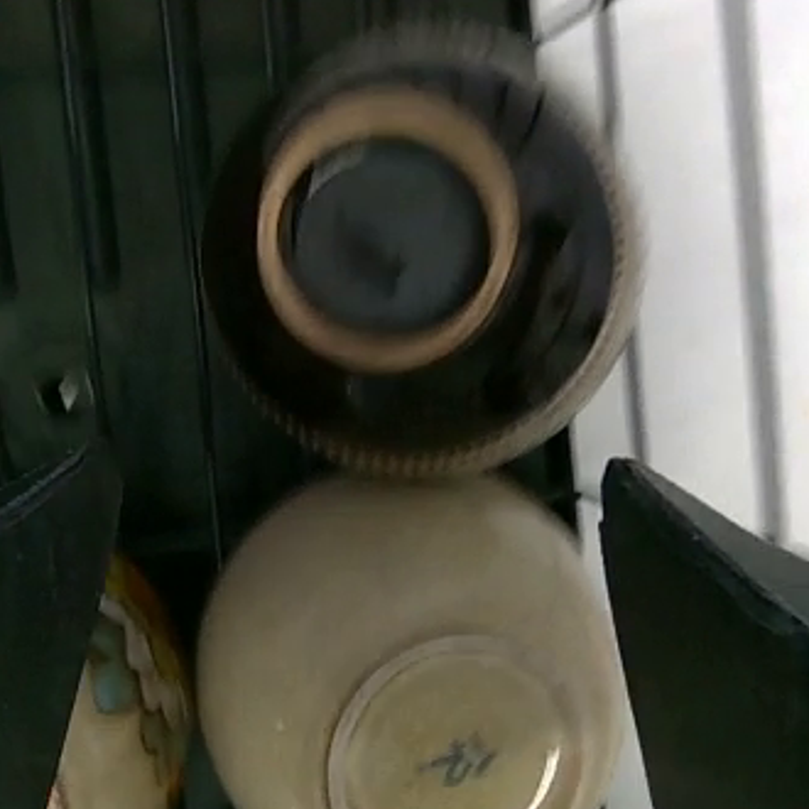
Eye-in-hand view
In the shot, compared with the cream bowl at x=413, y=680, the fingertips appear higher.
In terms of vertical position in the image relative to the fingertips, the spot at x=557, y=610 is further down.
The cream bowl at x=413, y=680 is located 0.082 m from the end effector's fingertips.
